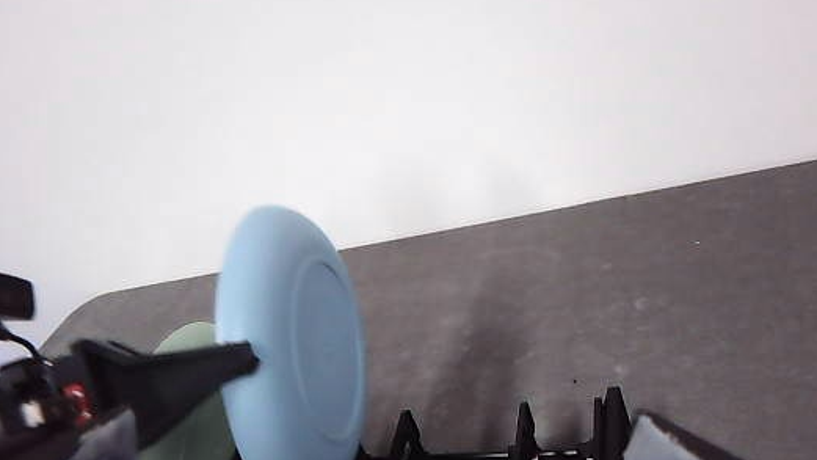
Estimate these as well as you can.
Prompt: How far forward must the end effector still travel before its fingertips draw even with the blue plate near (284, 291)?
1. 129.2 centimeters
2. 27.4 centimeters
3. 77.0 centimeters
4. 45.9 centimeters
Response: 2. 27.4 centimeters

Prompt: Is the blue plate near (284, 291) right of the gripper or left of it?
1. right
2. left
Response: 2. left

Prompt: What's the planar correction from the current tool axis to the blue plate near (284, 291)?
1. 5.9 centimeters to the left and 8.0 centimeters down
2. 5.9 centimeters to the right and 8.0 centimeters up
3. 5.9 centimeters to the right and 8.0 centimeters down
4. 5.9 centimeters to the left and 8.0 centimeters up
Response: 1. 5.9 centimeters to the left and 8.0 centimeters down

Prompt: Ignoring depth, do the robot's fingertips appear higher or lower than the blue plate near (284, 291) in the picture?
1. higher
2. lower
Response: 2. lower

